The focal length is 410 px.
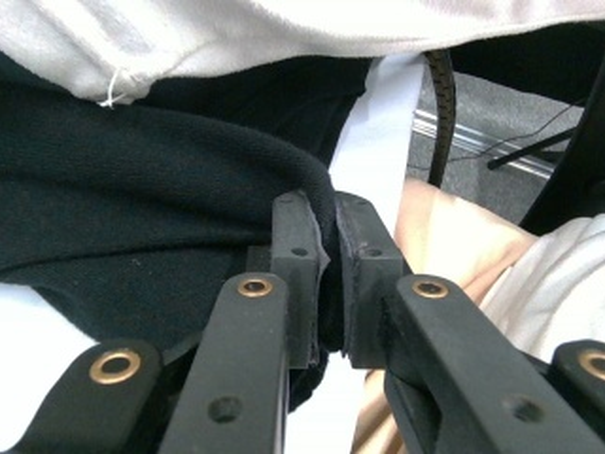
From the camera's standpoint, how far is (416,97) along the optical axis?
0.647ft

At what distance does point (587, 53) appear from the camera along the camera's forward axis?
106.6 centimetres

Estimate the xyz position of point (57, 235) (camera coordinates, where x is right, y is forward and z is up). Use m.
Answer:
(-0.080, 0.131, -0.003)

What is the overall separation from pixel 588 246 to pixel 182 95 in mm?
204

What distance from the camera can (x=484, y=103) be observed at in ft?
4.164

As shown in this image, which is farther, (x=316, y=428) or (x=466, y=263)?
(x=466, y=263)

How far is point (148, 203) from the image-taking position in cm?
13.6

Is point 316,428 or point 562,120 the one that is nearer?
point 316,428

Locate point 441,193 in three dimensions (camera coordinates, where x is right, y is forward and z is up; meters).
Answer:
(0.103, 0.307, 0.025)

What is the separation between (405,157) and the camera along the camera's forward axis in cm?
17.6

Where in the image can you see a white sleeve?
(271, 27)

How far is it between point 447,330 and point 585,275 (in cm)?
15.9

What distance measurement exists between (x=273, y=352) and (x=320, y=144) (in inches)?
4.70

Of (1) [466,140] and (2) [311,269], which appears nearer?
(2) [311,269]

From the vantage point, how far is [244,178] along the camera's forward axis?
0.428 ft

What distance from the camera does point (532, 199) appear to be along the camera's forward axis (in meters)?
1.101

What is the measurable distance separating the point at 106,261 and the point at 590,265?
208 millimetres

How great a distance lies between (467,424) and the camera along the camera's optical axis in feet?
0.172
